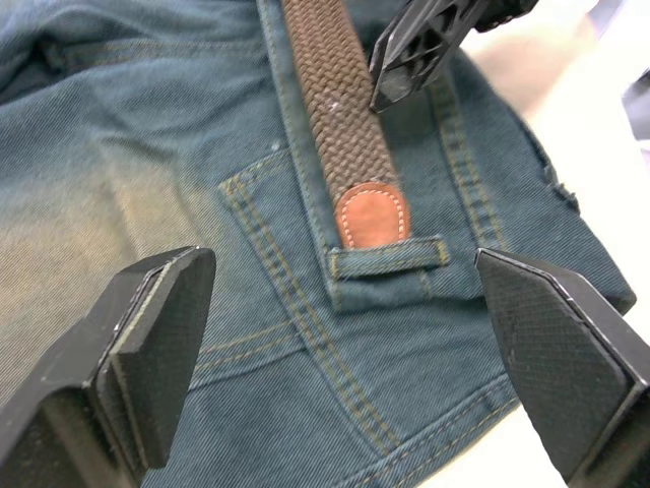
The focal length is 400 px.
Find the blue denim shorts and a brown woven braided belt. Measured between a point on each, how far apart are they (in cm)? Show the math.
Blue denim shorts: pixel (156, 134), depth ≈ 16.9 cm
Brown woven braided belt: pixel (369, 202), depth ≈ 15.3 cm
Difference across the image ≈ 9.3 cm
Depth difference = 16.9 − 15.3 = 1.6 cm
Distance = √(difference across the image² + depth difference²) = √(9.3² + 1.6²) = 9.4 cm
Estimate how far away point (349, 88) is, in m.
0.166
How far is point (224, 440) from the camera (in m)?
0.132
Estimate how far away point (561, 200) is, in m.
0.163
